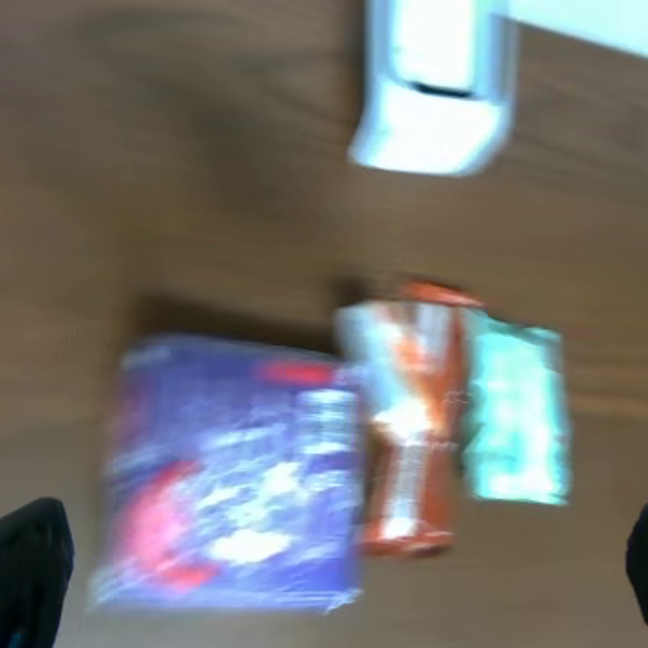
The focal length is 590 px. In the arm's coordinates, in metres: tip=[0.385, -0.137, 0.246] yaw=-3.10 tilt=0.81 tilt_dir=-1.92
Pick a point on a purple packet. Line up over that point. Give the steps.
Purple packet: at (233, 465)
Where the gripper would land: (187, 502)
Gap right in the image ≈ 0.020 m
Gap up in the image ≈ 0.017 m
Image right, in the arm's axes = (cos(yaw), sin(yaw)) = (cos(-3.10), sin(-3.10)) = (-0.999, -0.042)
Image up, in the arm's axes = (-sin(yaw), cos(yaw)) = (0.042, -0.999)
Move = gap right × image right + gap up × image up = 0.020 × (-0.999, -0.042) + 0.017 × (0.042, -0.999) = (-0.019, -0.018) m
Goal = tip + move = (0.385, -0.137) + (-0.019, -0.018) = (0.366, -0.155) m
Distance to move = √((-0.019)² + (-0.018)²) = 0.026 m
Lined up to begin with (within 0.02 m)? 0.026 ≥ 0.02, so no
